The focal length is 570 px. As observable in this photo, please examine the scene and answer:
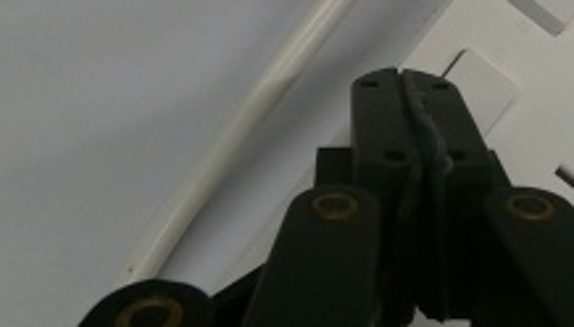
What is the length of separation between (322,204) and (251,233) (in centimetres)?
6.1

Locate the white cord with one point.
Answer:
(330, 9)

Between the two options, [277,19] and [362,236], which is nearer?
[362,236]

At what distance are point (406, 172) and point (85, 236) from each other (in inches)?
3.25

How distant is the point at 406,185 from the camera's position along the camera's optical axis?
78mm

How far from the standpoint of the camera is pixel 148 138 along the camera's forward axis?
0.446 ft

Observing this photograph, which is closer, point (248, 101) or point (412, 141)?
point (412, 141)

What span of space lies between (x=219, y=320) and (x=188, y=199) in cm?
5.9

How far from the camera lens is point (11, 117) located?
0.137 metres

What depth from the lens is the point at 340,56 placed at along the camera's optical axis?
0.454ft

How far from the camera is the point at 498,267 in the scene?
0.068 meters

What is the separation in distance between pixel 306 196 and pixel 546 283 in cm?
3.1

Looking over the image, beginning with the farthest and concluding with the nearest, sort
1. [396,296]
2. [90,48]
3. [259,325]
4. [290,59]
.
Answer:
1. [90,48]
2. [290,59]
3. [396,296]
4. [259,325]

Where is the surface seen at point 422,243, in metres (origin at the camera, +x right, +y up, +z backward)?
(0.019, -0.011, -0.081)

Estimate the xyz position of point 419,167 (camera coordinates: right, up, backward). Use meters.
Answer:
(0.019, -0.001, -0.080)

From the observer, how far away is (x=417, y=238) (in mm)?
81

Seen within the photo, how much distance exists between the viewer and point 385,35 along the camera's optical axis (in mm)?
139

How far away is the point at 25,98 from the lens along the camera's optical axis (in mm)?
138
